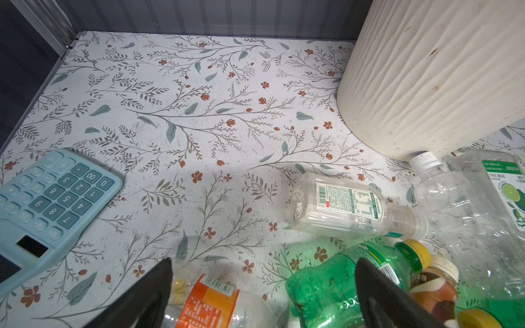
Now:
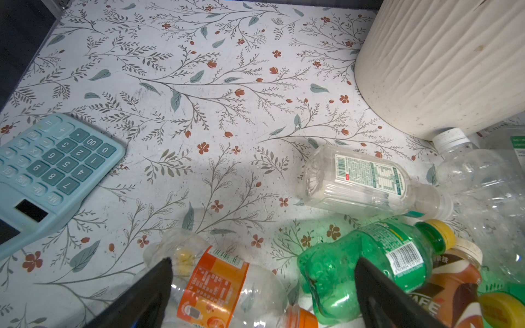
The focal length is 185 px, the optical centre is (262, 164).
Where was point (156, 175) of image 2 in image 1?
[152, 205]
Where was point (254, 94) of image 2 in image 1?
[245, 123]
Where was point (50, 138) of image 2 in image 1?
[52, 174]
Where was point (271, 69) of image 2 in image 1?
[260, 99]
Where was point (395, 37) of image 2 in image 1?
[367, 74]
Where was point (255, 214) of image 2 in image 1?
[246, 239]
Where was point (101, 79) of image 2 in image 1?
[101, 114]
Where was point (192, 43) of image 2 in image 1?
[186, 77]
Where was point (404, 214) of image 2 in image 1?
[385, 234]
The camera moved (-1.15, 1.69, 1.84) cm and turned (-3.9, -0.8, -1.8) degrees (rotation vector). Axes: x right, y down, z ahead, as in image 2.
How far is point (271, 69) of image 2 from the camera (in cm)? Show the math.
In image 1: (260, 99)
Lens distortion: small, but non-square pixels can throw off triangulation
Depth ≈ 31.7 cm
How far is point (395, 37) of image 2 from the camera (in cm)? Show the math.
In image 1: (367, 74)
Lens distortion: small, but non-square pixels can throw off triangulation
Depth ≈ 22.8 cm
